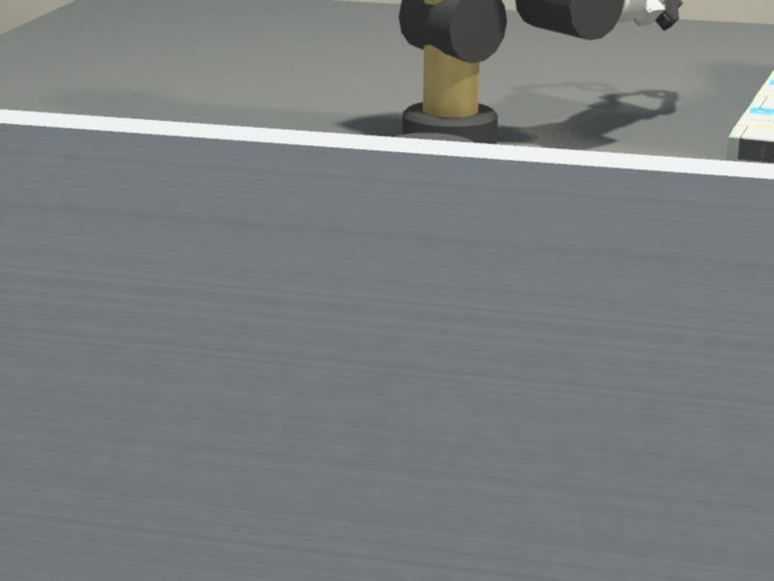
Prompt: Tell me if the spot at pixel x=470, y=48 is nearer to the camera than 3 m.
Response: Yes

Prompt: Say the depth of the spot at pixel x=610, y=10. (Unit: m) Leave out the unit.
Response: 1.65

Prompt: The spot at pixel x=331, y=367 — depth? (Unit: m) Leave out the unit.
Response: 0.70

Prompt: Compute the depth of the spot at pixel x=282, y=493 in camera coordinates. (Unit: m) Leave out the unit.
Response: 0.72

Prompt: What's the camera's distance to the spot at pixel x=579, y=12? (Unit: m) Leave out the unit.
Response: 1.62

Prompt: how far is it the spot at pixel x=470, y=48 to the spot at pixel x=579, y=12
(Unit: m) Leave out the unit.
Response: 0.11

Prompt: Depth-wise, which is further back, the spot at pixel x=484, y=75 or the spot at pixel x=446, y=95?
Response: spot at pixel x=484, y=75

